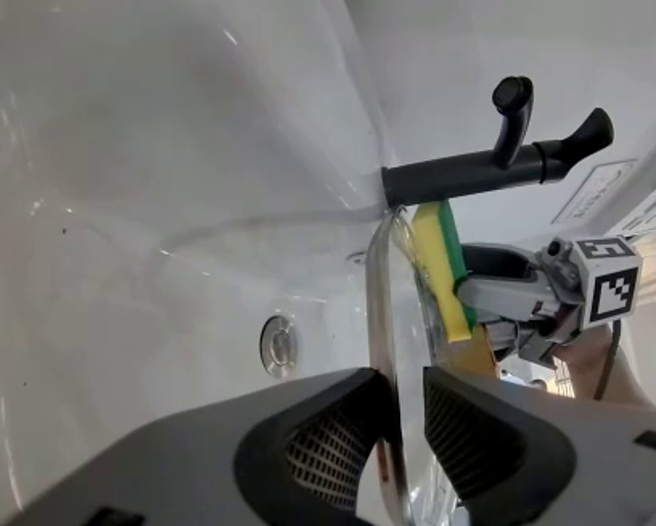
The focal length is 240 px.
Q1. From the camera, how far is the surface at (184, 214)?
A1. Around 0.124 m.

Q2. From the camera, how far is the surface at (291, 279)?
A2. Around 0.227 m.

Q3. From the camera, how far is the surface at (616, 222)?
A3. Around 0.341 m.

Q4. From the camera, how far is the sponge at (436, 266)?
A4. Around 0.194 m.

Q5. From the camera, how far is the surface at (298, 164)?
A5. Around 0.107 m.

